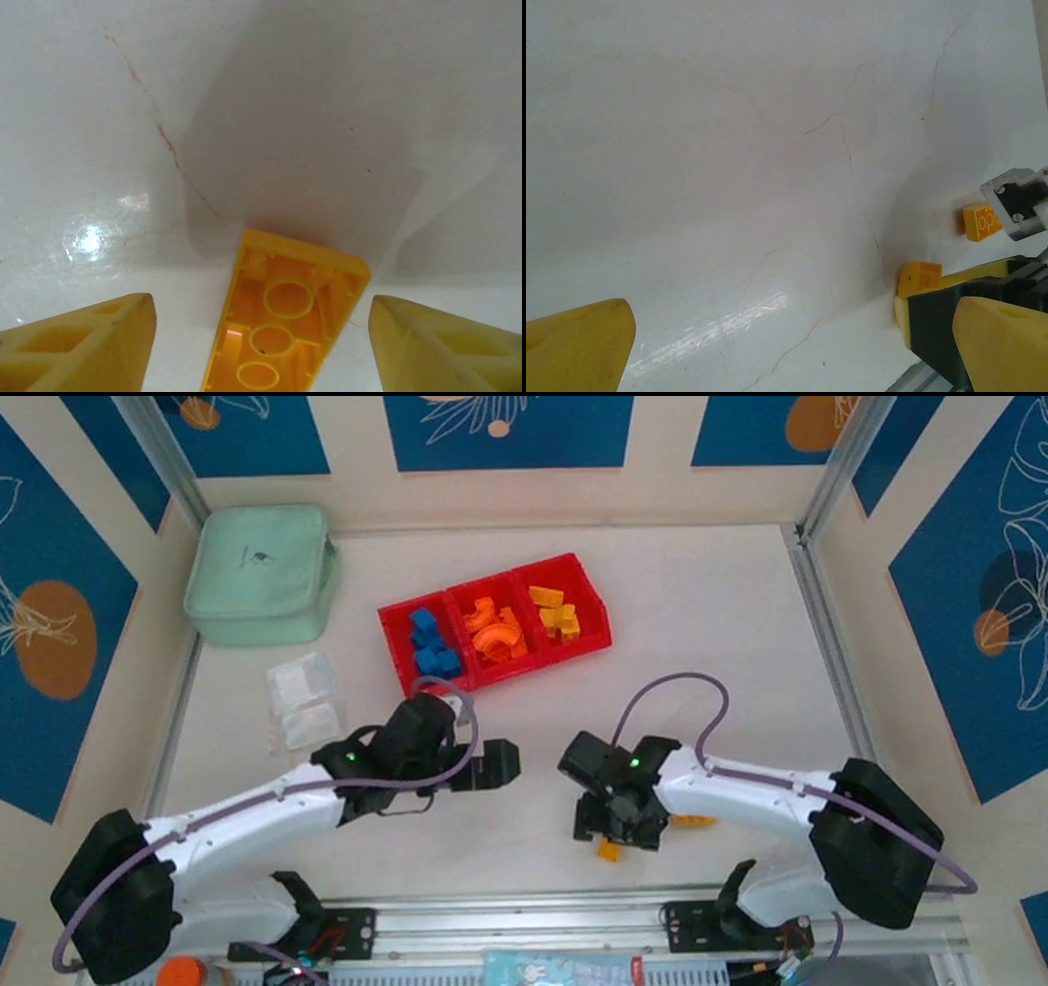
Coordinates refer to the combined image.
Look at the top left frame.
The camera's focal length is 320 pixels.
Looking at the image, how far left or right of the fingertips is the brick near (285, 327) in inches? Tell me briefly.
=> Close to 0.2 inches to the right.
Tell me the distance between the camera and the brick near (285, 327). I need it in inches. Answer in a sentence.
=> The depth is 3.4 inches.
